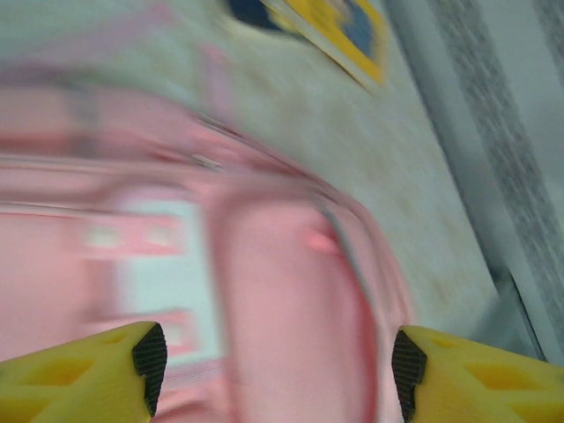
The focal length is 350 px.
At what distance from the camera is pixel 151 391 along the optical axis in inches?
3.40

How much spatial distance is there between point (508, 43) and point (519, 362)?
2.158ft

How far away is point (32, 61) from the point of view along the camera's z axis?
0.271 m

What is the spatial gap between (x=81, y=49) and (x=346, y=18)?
0.353 metres

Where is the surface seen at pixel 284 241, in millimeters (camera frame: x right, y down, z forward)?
(6, 20, 258)

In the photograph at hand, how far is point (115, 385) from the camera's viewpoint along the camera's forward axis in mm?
68

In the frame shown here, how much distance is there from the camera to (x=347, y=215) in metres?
0.297

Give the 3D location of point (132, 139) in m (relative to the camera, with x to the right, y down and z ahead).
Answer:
(-0.105, -0.055, 0.252)

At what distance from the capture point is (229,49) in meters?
0.384

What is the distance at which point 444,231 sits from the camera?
1.887 ft

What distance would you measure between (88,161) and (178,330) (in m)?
0.117

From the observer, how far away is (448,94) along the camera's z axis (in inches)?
25.38

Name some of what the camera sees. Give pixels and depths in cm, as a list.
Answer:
- pink bag [282, 292]: 24.9 cm

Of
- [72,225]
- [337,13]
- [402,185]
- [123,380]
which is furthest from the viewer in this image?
[402,185]

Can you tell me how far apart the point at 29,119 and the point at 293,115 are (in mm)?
281

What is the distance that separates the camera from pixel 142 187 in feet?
0.707

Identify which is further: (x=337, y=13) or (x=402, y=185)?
(x=402, y=185)

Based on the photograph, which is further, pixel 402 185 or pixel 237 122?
pixel 402 185
